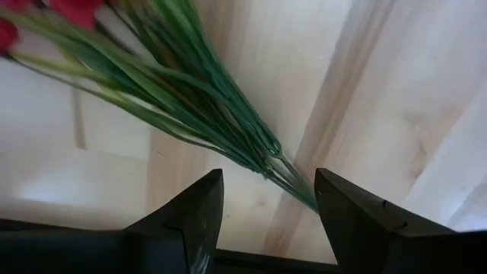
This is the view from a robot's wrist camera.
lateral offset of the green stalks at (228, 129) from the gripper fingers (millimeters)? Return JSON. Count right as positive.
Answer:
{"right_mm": -21}
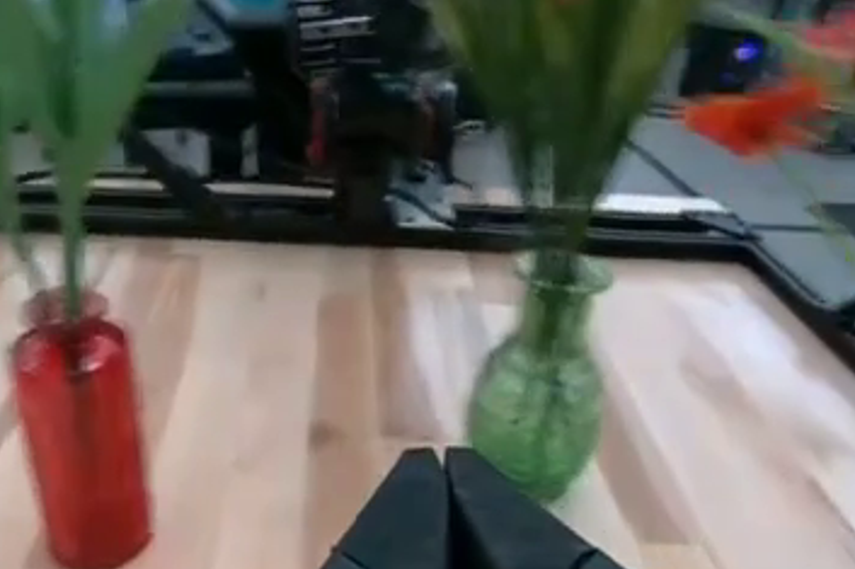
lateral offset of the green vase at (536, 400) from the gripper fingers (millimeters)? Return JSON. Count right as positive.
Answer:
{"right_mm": 74}
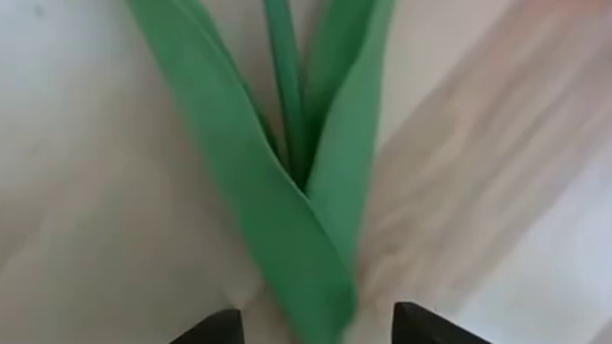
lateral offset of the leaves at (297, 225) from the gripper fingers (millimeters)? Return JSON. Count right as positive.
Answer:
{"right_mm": -5}
